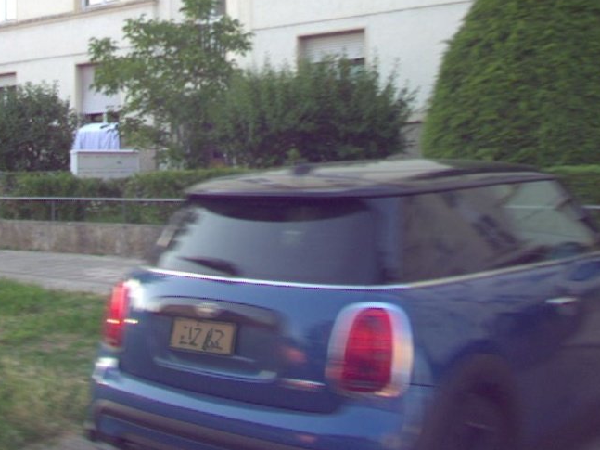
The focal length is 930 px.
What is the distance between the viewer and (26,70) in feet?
80.1

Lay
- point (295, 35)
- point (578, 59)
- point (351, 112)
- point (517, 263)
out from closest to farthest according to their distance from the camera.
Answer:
1. point (517, 263)
2. point (578, 59)
3. point (351, 112)
4. point (295, 35)

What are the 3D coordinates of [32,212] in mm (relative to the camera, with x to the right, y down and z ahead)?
(-4364, -200, 14693)

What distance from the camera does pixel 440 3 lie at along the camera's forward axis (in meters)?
17.4

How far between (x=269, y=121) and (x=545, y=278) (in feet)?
32.6

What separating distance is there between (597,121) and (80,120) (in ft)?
42.2

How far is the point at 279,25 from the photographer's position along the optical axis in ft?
64.0

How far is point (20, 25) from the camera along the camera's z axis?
2436 centimetres

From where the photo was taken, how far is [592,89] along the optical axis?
35.0 ft

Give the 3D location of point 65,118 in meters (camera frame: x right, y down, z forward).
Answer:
(-5.62, -2.49, 21.58)

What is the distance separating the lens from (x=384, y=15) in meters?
18.1

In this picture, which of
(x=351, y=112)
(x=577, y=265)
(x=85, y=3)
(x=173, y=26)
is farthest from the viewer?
(x=85, y=3)

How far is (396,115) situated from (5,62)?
14432 millimetres

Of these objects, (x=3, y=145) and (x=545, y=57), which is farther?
(x=3, y=145)

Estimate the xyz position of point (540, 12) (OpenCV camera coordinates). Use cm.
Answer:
(274, -240, 1099)

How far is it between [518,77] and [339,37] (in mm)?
8481

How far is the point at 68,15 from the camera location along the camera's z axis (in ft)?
76.0

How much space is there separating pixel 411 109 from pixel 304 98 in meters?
2.09

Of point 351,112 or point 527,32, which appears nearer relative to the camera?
point 527,32

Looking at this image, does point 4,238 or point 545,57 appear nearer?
point 545,57

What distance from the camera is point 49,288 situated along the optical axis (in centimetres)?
973

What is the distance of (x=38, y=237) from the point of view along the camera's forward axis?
44.8 feet

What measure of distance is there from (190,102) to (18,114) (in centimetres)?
586
